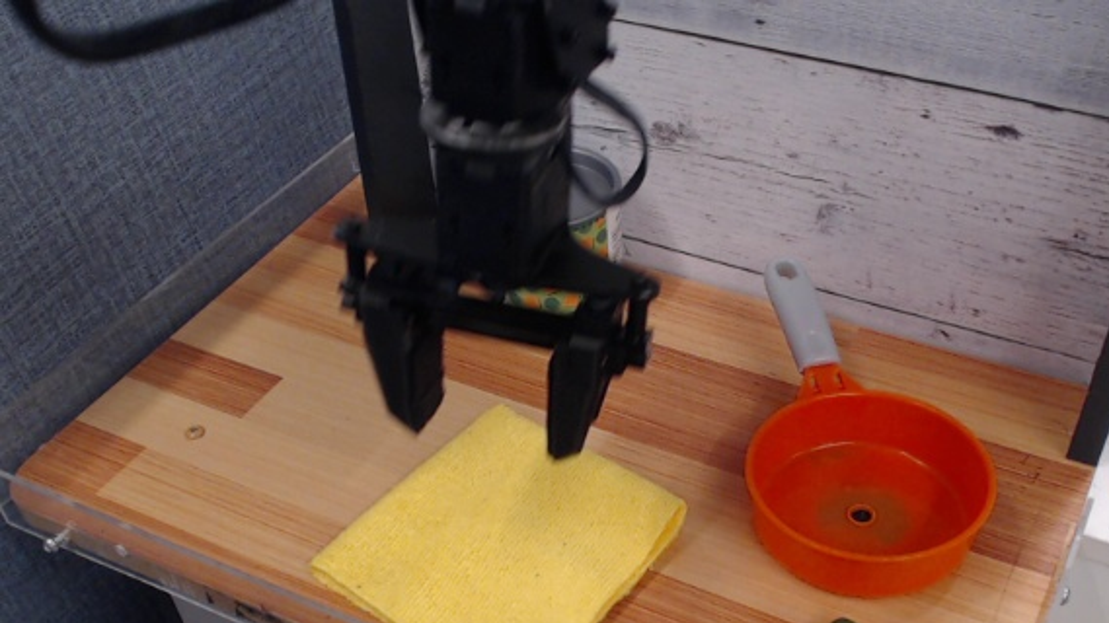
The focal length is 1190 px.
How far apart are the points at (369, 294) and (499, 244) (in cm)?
4.9
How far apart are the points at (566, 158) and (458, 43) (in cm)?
6.1
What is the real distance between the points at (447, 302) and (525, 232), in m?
0.04
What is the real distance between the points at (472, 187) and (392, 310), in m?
0.05
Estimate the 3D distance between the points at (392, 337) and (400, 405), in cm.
2.7
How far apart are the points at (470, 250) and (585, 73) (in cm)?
6.0
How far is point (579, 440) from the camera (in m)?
0.38
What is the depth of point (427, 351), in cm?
39.4
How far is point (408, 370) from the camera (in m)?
0.38
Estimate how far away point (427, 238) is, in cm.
36.5
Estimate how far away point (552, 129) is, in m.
0.33
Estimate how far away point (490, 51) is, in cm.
31.0
